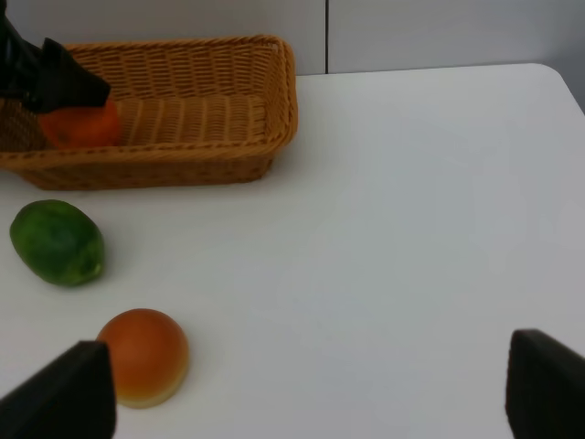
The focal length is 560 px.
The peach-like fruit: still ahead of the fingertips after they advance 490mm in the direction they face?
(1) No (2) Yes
(1)

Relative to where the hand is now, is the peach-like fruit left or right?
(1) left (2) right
(1)

